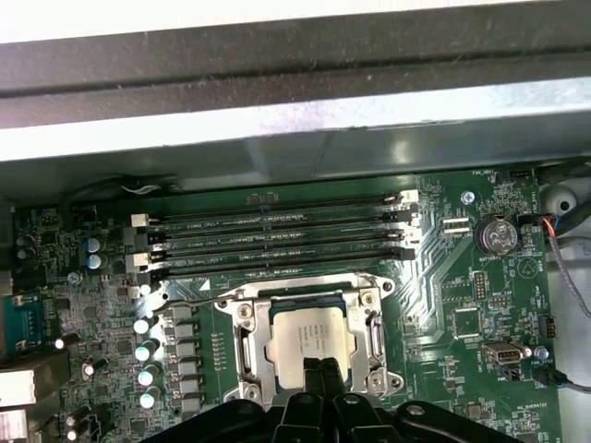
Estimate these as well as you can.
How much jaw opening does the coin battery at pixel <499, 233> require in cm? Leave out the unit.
2.4
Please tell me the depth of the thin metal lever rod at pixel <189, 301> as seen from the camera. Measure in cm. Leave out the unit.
20.6
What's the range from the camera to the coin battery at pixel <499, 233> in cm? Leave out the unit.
20.6
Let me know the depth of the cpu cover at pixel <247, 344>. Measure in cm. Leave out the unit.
20.0
